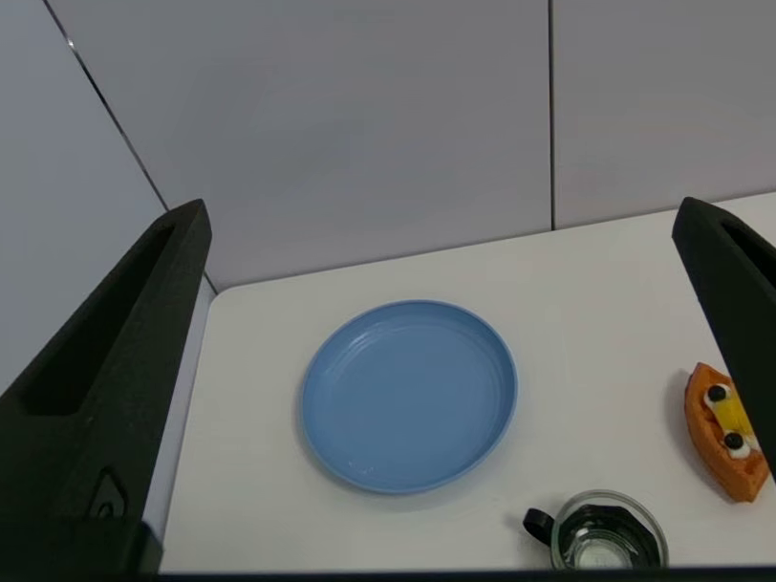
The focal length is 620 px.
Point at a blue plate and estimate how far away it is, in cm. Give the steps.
Pixel: (409, 389)
Edge pixels: (302, 397), (515, 397)
Size in pixels = 515 - 302 = 213 px
Real size: about 19.8 cm
Distance from the camera = focal length * real size / size in pixels = 620 * 19.8 / 213 = 57.6 cm
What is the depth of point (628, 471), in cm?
49.5
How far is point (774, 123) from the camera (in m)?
0.627
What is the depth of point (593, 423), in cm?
53.0
